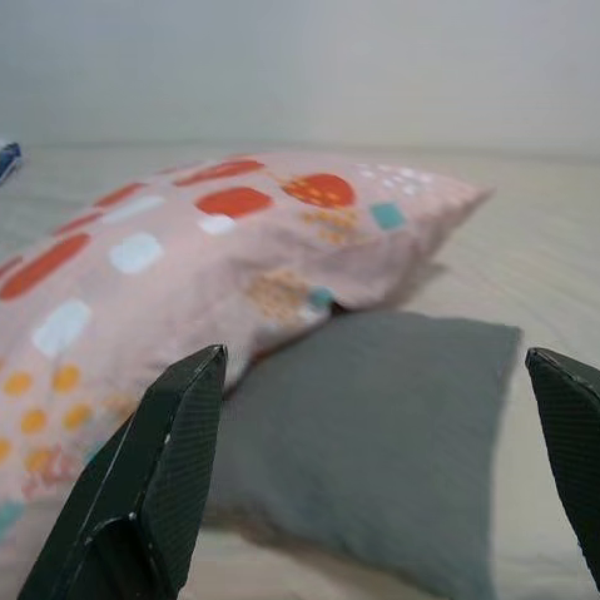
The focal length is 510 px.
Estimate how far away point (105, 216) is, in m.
0.439
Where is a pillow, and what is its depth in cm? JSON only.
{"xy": [357, 435], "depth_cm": 38.1}
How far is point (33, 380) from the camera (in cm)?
30.0
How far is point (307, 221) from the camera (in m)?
0.437
